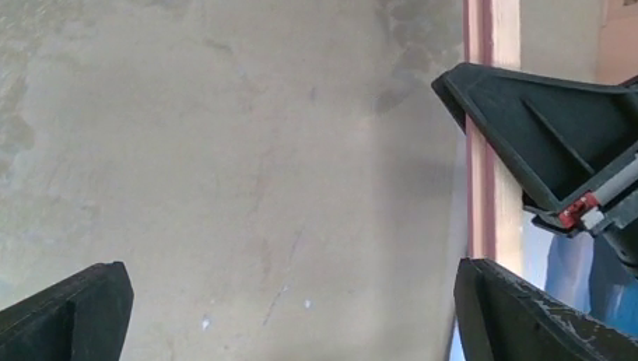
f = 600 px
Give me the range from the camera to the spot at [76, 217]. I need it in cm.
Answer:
approx. 31.3 centimeters
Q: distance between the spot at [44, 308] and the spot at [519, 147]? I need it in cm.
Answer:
approx. 22.0 centimeters
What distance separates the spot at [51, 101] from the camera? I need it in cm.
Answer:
approx. 30.4 centimeters
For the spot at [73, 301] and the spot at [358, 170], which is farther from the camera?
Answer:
the spot at [358, 170]
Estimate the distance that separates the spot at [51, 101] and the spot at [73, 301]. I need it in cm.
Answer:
approx. 21.8 centimeters
